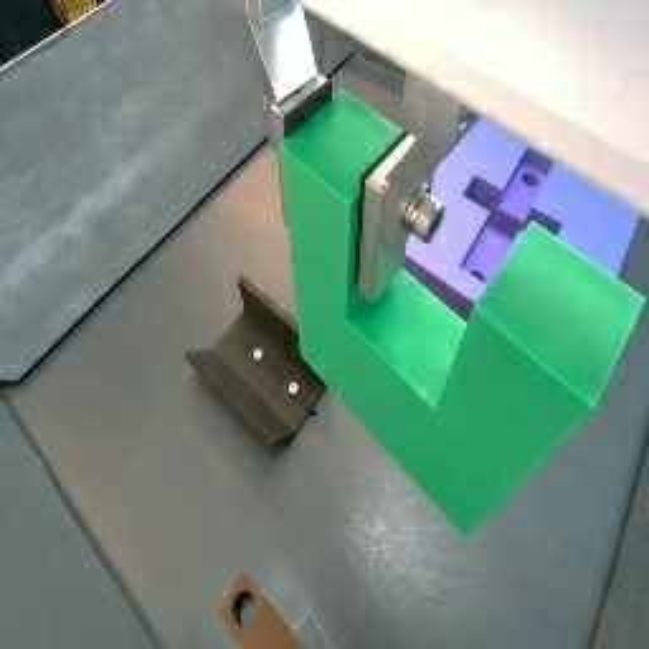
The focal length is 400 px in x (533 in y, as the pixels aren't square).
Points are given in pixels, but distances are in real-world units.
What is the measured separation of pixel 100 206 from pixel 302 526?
36.9 cm

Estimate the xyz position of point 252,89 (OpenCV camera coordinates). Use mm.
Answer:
(-96, -260, 583)

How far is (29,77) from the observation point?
436mm

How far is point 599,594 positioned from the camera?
325 millimetres

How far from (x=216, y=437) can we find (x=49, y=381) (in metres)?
0.202

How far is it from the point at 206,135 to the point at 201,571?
414 millimetres

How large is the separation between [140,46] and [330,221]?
0.502m

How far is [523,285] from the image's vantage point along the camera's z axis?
0.099m

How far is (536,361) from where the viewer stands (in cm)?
9.1

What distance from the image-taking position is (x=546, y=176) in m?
0.490

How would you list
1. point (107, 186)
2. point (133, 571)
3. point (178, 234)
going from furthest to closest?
1. point (178, 234)
2. point (107, 186)
3. point (133, 571)

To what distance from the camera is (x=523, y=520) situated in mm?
351

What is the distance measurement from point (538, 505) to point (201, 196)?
478mm

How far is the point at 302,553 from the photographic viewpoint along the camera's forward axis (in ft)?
1.141

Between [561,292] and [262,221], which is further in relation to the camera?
[262,221]

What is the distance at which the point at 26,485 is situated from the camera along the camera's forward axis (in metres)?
0.367

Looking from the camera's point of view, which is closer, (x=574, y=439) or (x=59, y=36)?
(x=574, y=439)

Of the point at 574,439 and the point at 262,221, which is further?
the point at 262,221

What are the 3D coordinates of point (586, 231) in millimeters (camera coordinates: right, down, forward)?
(290, -75, 422)

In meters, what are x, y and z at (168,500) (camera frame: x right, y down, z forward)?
(-0.141, 0.126, 0.373)

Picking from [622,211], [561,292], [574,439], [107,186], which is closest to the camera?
[561,292]

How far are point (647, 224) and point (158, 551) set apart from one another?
629 mm

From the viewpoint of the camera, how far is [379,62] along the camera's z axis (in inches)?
26.17
